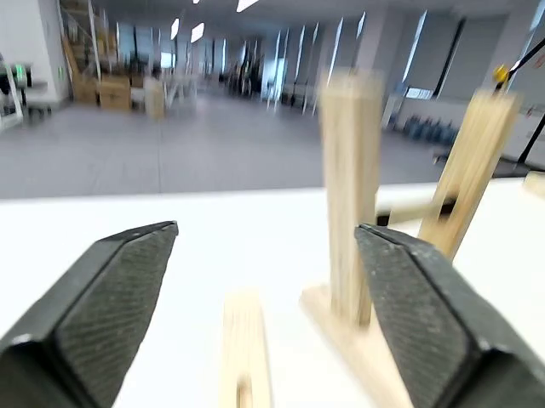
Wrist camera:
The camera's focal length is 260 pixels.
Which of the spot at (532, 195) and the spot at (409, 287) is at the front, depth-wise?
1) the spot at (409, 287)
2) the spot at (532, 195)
1)

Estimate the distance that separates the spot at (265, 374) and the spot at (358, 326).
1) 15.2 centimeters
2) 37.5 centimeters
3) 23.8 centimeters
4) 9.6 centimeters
4)

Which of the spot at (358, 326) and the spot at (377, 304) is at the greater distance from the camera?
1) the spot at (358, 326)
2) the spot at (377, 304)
1)

